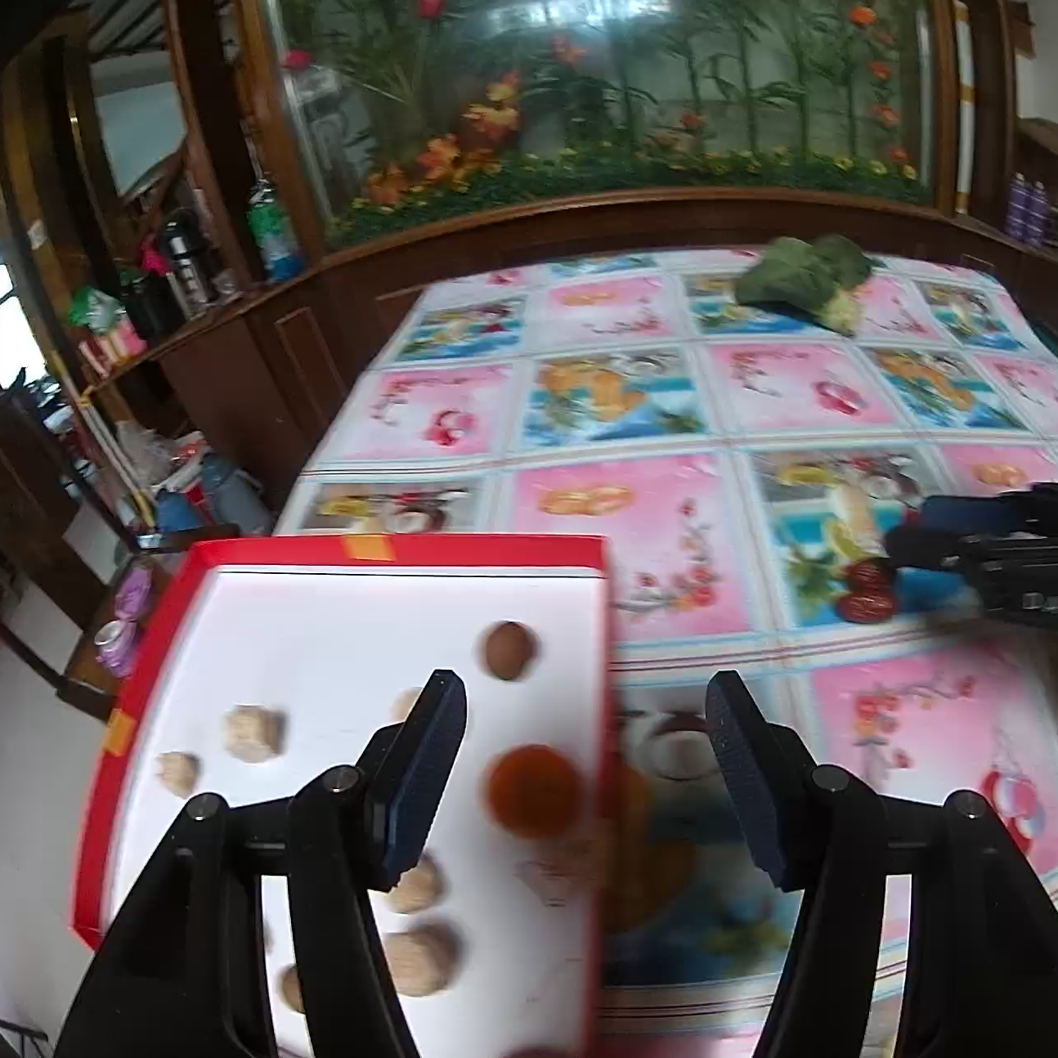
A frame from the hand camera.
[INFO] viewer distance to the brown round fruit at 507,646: 20.7 cm.
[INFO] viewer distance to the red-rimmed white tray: 23.8 cm.
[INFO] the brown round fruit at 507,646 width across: 2.2 cm.
